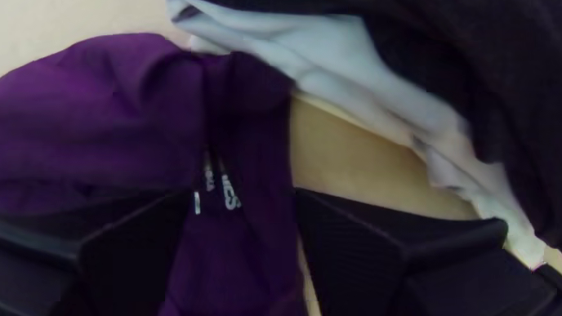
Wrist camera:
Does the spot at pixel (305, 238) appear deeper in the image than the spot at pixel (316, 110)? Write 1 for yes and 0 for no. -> 0
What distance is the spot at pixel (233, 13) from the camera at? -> 10.1 centimeters
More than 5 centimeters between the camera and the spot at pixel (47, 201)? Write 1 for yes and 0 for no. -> 1
